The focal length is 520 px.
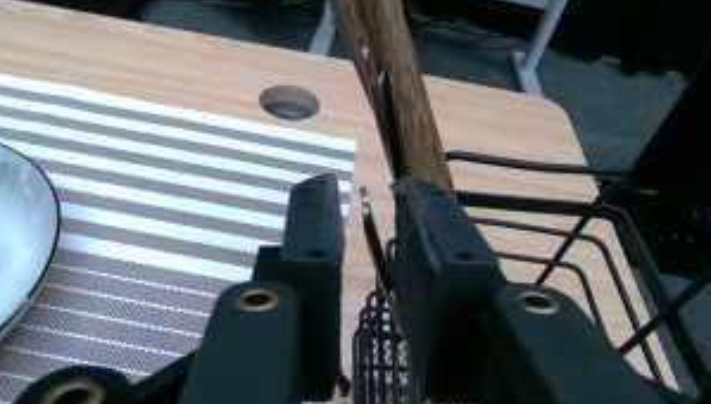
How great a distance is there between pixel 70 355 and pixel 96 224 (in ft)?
0.279

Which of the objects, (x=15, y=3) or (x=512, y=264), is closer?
(x=512, y=264)

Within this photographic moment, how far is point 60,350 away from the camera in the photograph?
0.790 feet

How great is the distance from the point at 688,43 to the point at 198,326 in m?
2.287

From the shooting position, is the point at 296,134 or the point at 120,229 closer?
the point at 120,229

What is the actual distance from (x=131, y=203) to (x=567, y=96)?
1.796 metres

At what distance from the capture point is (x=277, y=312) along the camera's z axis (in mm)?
68

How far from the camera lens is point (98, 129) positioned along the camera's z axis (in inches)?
14.05

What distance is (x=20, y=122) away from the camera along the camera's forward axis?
0.347m

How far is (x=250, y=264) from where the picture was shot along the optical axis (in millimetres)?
299

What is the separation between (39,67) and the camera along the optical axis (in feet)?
1.297

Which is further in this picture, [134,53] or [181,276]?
[134,53]

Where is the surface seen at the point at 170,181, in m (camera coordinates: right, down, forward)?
(-0.123, -0.013, 0.334)

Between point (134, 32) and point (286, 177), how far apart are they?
22.7 centimetres

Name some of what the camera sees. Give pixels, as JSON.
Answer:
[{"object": "thin metal utensil handle", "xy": [369, 215]}]

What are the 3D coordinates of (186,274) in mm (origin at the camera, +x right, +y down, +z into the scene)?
(-95, 41, 286)

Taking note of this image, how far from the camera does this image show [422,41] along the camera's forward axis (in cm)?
195.3

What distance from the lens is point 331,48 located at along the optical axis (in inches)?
70.20
